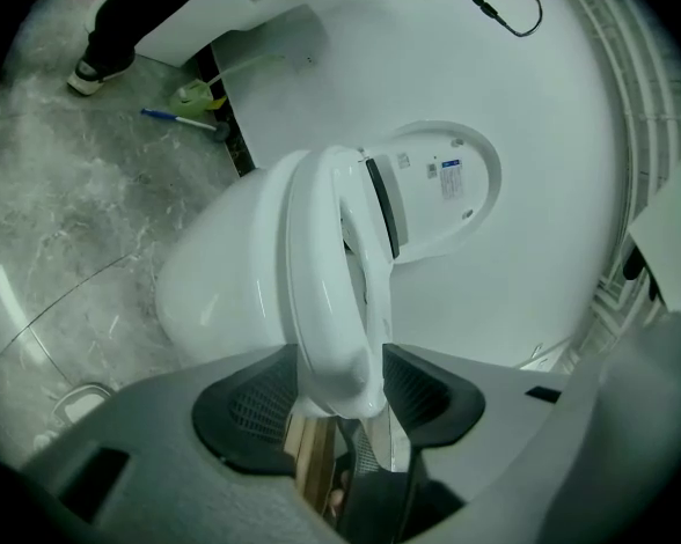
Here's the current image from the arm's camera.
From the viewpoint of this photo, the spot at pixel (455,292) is 81 centimeters away.
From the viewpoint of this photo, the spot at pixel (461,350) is 104 centimeters away.
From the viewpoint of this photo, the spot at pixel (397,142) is 44 centimeters away.
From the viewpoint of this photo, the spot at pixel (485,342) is 98 centimeters away.
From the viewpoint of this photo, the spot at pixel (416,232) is 58 centimeters away.
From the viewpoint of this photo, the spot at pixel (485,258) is 70 centimeters away.
